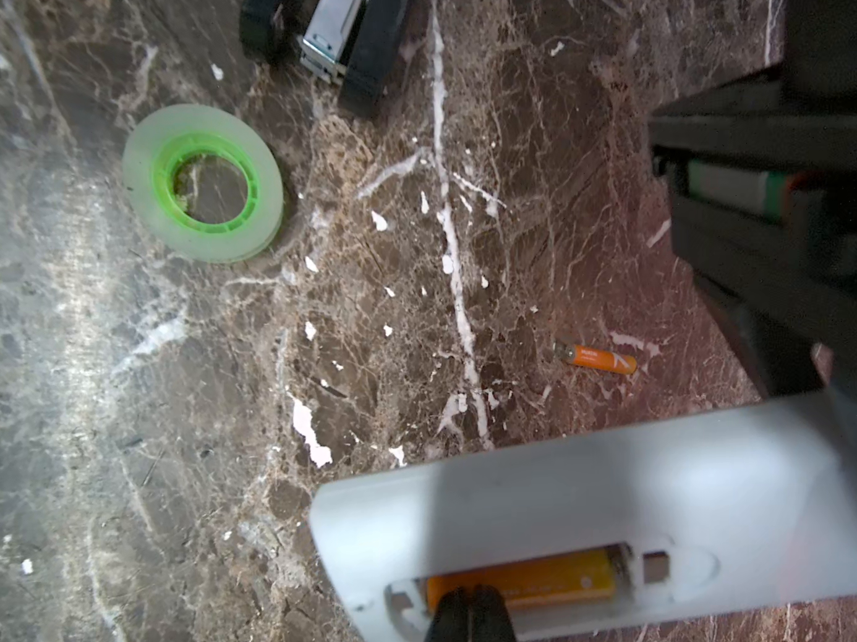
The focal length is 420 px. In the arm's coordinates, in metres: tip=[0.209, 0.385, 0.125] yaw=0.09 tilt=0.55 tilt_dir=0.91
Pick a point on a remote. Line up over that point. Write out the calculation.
Remote: at (618, 506)
Where the gripper would land: (371, 474)
Offset right in the image ≈ 0.022 m
Offset up in the image ≈ 0.029 m (as if seen from straight overhead; perspective puts the point's pixel below the landing spot)
Image right, in the arm's axes = (cos(yaw), sin(yaw)) = (cos(0.09), sin(0.09)) = (0.996, 0.090)
Image up, in the arm's axes = (-sin(yaw), cos(yaw)) = (-0.090, 0.996)
Move = offset right × image right + offset up × image up = 0.022 × (0.996, 0.090) + 0.029 × (-0.090, 0.996) = (0.019, 0.031) m
New position = tip + move = (0.209, 0.385) + (0.019, 0.031) = (0.228, 0.416) m
Distance to move = √(0.019² + 0.031²) = 0.036 m
Lined up before the move (within 0.02 m)? 0.036 ≥ 0.02, so no
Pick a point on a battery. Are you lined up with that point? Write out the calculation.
Battery: at (527, 579)
Where the gripper would land: (371, 474)
Offset right in the image ≈ 0.013 m
Offset up in the image ≈ 0.009 m (as if seen from straight overhead; perspective puts the point's pixel below the landing spot)
Image right, in the arm's axes = (cos(yaw), sin(yaw)) = (cos(0.09), sin(0.09)) = (0.996, 0.090)
Image up, in the arm's axes = (-sin(yaw), cos(yaw)) = (-0.090, 0.996)
Move = offset right × image right + offset up × image up = 0.013 × (0.996, 0.090) + 0.009 × (-0.090, 0.996) = (0.012, 0.010) m
New position = tip + move = (0.209, 0.385) + (0.012, 0.010) = (0.221, 0.395) m
Distance to move = √(0.012² + 0.010²) = 0.016 m
Lined up (within 0.02 m)? 0.016 < 0.02, so yes
